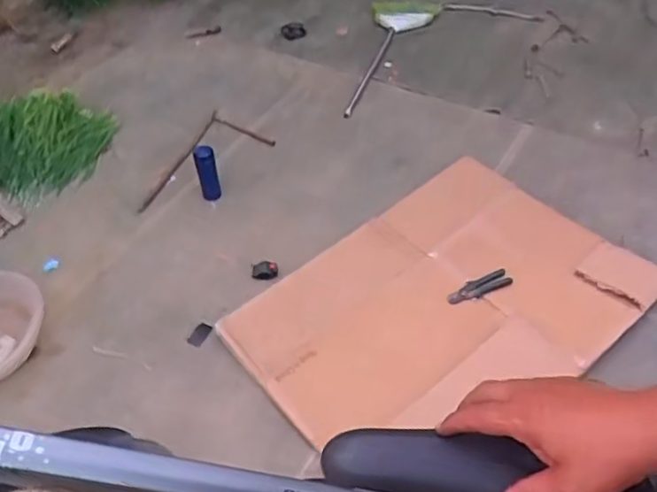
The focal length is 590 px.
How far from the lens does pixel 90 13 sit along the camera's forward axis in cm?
250.9

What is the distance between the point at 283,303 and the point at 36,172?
98.0cm

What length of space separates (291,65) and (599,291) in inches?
55.09

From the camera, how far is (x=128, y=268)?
1.665 metres

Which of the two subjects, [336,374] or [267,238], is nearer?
[336,374]

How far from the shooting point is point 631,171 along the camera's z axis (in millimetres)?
1802

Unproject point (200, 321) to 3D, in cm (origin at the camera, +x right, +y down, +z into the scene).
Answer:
(-33.1, 19.6, 153.1)

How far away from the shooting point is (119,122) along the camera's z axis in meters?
2.005

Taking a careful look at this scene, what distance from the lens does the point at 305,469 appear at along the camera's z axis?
1302 mm

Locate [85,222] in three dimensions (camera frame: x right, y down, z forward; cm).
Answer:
(-72.9, -7.0, 177.7)

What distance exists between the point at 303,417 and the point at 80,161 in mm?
1133

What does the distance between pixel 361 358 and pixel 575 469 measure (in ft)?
3.368

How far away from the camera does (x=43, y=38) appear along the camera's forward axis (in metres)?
2.507

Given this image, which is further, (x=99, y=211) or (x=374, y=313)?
(x=99, y=211)

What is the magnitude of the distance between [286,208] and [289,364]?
53.8 centimetres

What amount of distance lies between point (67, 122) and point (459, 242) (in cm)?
135.6

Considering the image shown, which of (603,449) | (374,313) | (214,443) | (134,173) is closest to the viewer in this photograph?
(603,449)

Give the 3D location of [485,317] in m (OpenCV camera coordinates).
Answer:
(0.388, 0.176, 1.461)

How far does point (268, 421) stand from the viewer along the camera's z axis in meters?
1.337

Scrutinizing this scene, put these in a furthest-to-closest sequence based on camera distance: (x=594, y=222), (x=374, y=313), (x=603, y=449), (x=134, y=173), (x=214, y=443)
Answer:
(x=134, y=173), (x=594, y=222), (x=374, y=313), (x=214, y=443), (x=603, y=449)

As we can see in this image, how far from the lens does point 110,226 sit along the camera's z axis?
1.770 m

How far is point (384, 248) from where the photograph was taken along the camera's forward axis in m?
1.590

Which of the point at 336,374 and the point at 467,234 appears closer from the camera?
the point at 336,374
